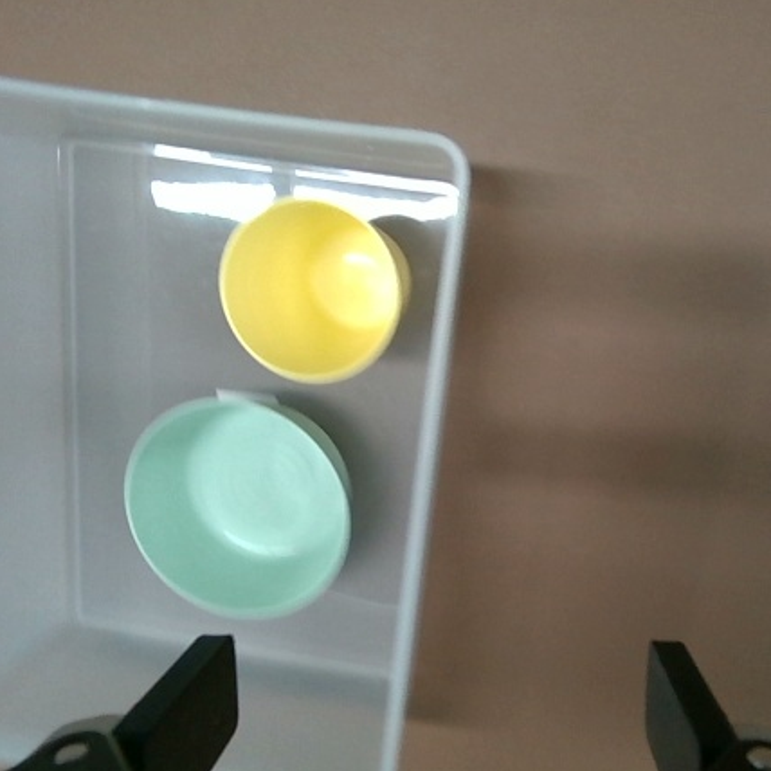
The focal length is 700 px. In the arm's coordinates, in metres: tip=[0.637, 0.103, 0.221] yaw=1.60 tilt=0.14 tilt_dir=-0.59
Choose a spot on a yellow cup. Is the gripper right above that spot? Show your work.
Yellow cup: at (312, 281)
Where the gripper would land: (503, 442)
Offset right in the image: about -0.094 m
Offset up in the image: about 0.091 m
Image right, in the arm's axes = (cos(yaw), sin(yaw)) = (cos(1.60), sin(1.60)) = (-0.029, 1.000)
Image up, in the arm's axes = (-sin(yaw), cos(yaw)) = (-1.000, -0.029)
Move = offset right * image right + offset up * image up = -0.094 * (-0.029, 1.000) + 0.091 * (-1.000, -0.029) = (-0.088, -0.097) m
New position = tip + move = (0.637, 0.103) + (-0.088, -0.097) = (0.549, 0.006) m
Length of the move = sqrt((-0.088)^2 + (-0.097)^2) = 0.131 m
Lined up (within 0.02 m)? 0.131 >= 0.02, so no
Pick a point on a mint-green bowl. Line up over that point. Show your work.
Mint-green bowl: at (236, 492)
Where the gripper would land: (503, 442)
Offset right in the image: about -0.158 m
Offset up in the image: about -0.030 m
Image right, in the arm's axes = (cos(yaw), sin(yaw)) = (cos(1.60), sin(1.60)) = (-0.029, 1.000)
Image up, in the arm's axes = (-sin(yaw), cos(yaw)) = (-1.000, -0.029)
Move = offset right * image right + offset up * image up = -0.158 * (-0.029, 1.000) + (-0.030) * (-1.000, -0.029) = (0.035, -0.157) m
New position = tip + move = (0.637, 0.103) + (0.035, -0.157) = (0.672, -0.054) m
Length of the move = sqrt(0.035^2 + (-0.157)^2) = 0.161 m
Already lined up (within 0.02 m)? 0.161 >= 0.02, so no
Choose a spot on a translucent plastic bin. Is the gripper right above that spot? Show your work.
Translucent plastic bin: at (72, 217)
Where the gripper would land: (503, 442)
Offset right in the image: about -0.232 m
Offset up in the image: about 0.129 m
Image right, in the arm's axes = (cos(yaw), sin(yaw)) = (cos(1.60), sin(1.60)) = (-0.029, 1.000)
Image up, in the arm's axes = (-sin(yaw), cos(yaw)) = (-1.000, -0.029)
Move = offset right * image right + offset up * image up = -0.232 * (-0.029, 1.000) + 0.129 * (-1.000, -0.029) = (-0.122, -0.236) m
New position = tip + move = (0.637, 0.103) + (-0.122, -0.236) = (0.515, -0.133) m
Length of the move = sqrt((-0.122)^2 + (-0.236)^2) = 0.266 m
Lined up (within 0.02 m)? 0.266 >= 0.02, so no
